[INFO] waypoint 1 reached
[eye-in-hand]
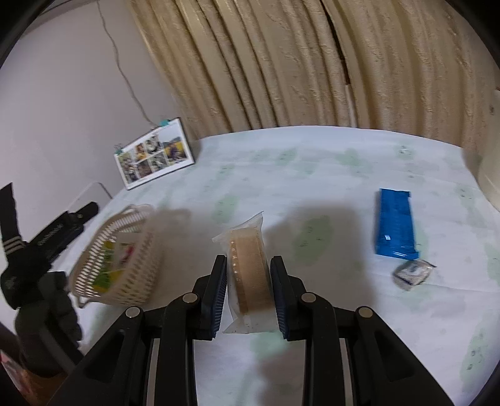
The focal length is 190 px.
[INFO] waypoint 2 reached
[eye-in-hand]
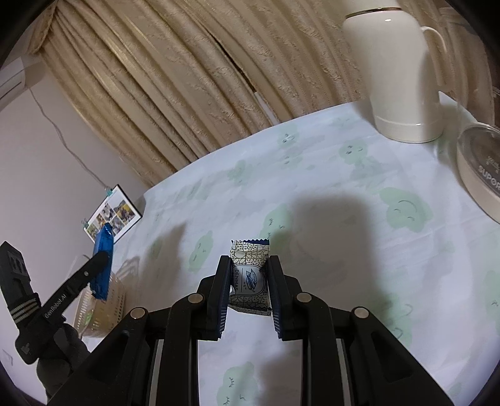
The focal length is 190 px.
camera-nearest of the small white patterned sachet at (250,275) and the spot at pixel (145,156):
small white patterned sachet at (250,275)
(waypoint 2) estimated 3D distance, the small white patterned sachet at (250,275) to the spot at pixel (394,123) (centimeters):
25.8
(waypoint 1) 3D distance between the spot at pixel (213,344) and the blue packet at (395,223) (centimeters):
22.1
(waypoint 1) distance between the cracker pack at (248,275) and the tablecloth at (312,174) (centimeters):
23.4
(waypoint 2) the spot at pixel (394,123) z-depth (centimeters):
18.1
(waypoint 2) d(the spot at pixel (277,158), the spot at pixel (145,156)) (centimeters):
108.0
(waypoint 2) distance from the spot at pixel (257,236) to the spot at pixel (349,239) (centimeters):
11.0
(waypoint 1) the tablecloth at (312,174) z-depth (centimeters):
29.7
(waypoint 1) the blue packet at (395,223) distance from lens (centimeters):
15.8
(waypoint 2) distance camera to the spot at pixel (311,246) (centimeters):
18.3
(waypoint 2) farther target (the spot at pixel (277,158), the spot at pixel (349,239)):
spot at pixel (277,158)
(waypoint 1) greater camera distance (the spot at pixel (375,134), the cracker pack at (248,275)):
spot at pixel (375,134)
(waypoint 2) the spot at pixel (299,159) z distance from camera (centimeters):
29.0
